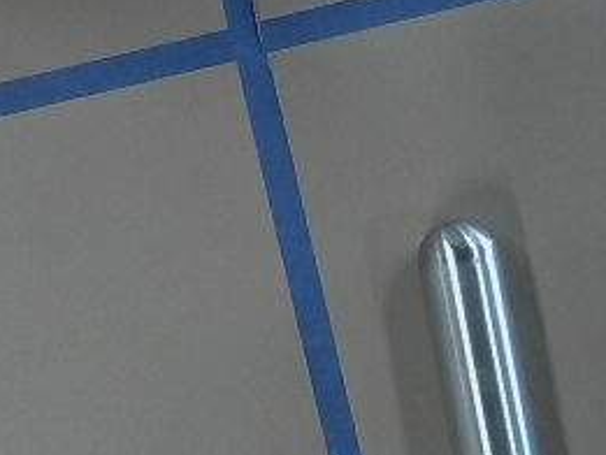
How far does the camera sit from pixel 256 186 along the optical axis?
331 mm

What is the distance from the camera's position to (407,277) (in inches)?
13.08

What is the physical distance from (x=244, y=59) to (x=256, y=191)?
0.040m

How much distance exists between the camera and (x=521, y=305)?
13.13 inches

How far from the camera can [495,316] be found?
322 millimetres

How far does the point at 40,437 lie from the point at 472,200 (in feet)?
0.497

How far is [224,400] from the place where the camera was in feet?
1.083

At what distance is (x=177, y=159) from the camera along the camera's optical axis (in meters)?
0.330

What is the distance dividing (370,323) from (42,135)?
11.5 centimetres

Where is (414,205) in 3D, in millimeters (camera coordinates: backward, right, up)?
(-333, 34, 7)

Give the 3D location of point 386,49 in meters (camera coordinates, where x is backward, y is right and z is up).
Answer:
(-0.333, 0.025, 0.054)

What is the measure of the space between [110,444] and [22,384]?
3.3cm

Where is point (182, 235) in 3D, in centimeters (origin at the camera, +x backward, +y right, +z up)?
(-33.0, -3.7, -0.3)

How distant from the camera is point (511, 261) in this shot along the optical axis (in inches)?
13.13

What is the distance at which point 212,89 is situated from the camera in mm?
331

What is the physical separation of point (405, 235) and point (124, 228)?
86 millimetres

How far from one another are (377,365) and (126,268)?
3.26 inches

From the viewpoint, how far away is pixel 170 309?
0.330 meters
